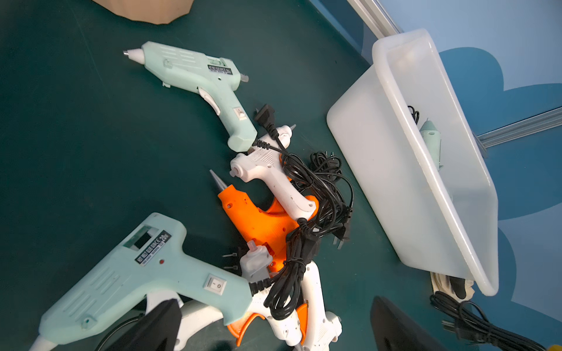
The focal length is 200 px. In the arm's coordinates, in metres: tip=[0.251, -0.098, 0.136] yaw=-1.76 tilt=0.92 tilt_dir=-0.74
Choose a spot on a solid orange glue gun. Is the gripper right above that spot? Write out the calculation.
Solid orange glue gun: at (264, 227)
Where the gripper would land: (225, 282)
Error right in the image ≈ 0.049 m
Error up in the image ≈ 0.044 m
Image right, in the arm's axes = (cos(yaw), sin(yaw)) = (cos(-1.76), sin(-1.76)) = (-0.188, -0.982)
Image up, in the arm's axes = (-sin(yaw), cos(yaw)) = (0.982, -0.188)
Move = error right × image right + error up × image up = 0.049 × (-0.188, -0.982) + 0.044 × (0.982, -0.188) = (0.034, -0.056) m
Goal = tip + move = (0.251, -0.098) + (0.034, -0.056) = (0.285, -0.154) m
Distance to move = √(0.034² + (-0.056)²) = 0.066 m
Lined up (within 0.02 m)? 0.066 ≥ 0.02, so no
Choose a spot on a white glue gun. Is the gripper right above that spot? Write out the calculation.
White glue gun: at (258, 165)
Where the gripper would land: (225, 282)
Error right in the image ≈ 0.037 m
Error up in the image ≈ 0.106 m
Image right, in the arm's axes = (cos(yaw), sin(yaw)) = (cos(-1.76), sin(-1.76)) = (-0.188, -0.982)
Image up, in the arm's axes = (-sin(yaw), cos(yaw)) = (0.982, -0.188)
Move = error right × image right + error up × image up = 0.037 × (-0.188, -0.982) + 0.106 × (0.982, -0.188) = (0.097, -0.056) m
Goal = tip + move = (0.251, -0.098) + (0.097, -0.056) = (0.348, -0.154) m
Distance to move = √(0.097² + (-0.056)²) = 0.112 m
Lined up (within 0.02 m)? 0.112 ≥ 0.02, so no
